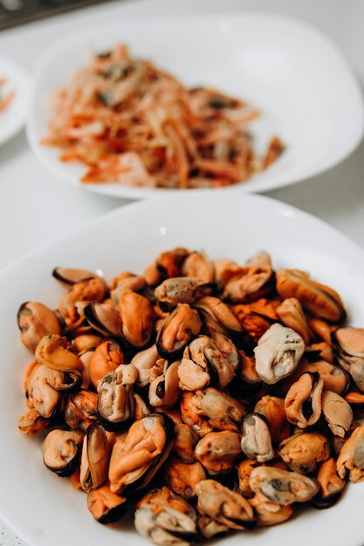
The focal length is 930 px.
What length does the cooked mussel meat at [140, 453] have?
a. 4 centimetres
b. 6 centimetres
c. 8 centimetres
a
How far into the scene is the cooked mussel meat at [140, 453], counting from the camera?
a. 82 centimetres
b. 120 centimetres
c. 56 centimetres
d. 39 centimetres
d
